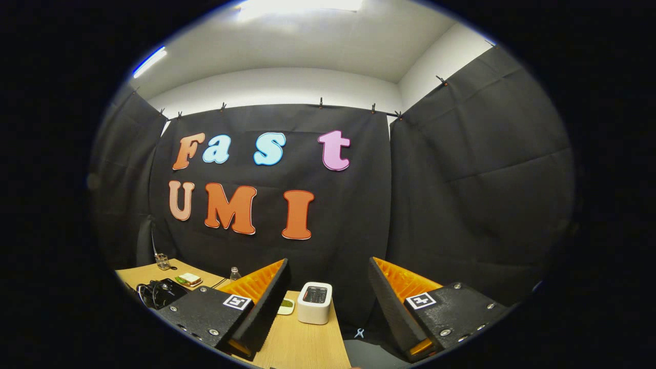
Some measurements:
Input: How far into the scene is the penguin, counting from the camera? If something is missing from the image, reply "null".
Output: null
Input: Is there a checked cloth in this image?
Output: Nope.
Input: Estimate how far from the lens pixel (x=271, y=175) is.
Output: 83.2 centimetres.
